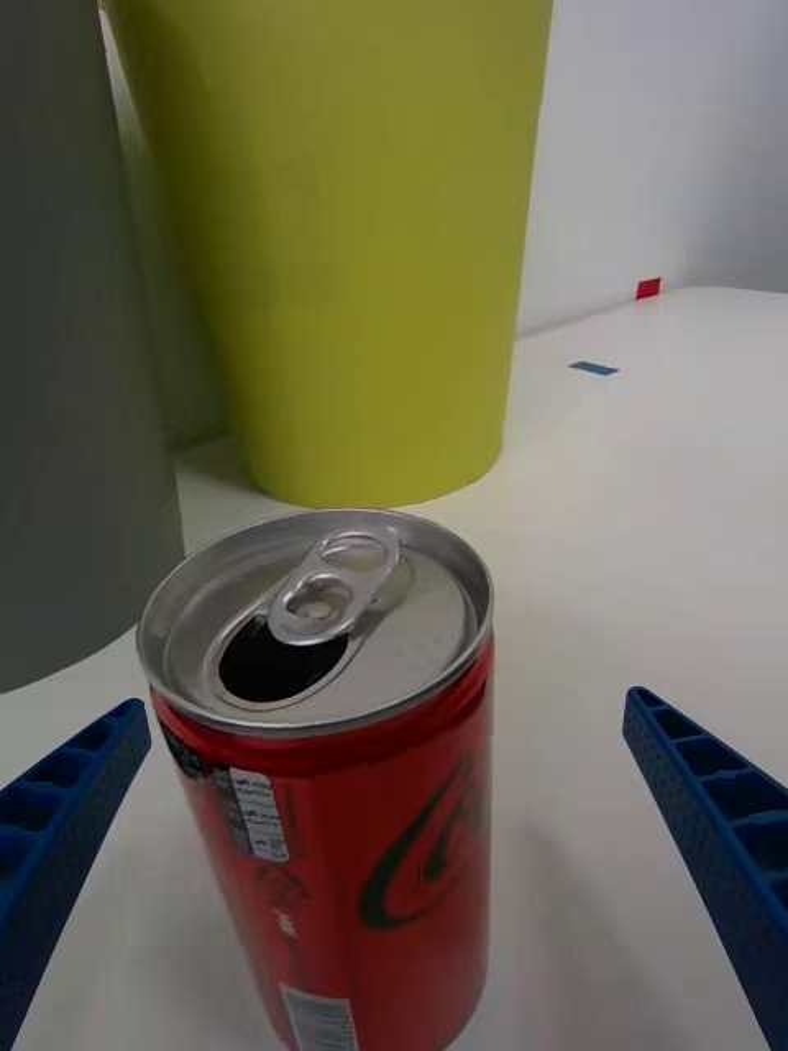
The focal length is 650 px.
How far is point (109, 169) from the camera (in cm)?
21.5
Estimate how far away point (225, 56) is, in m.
0.227
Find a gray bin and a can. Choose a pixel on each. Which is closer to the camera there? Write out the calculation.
Gray bin: pixel (68, 344), depth ≈ 20.8 cm
Can: pixel (330, 772), depth ≈ 7.9 cm
Depths: 7.9 < 20.8
Closer to the camera: can
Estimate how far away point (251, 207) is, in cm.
25.9
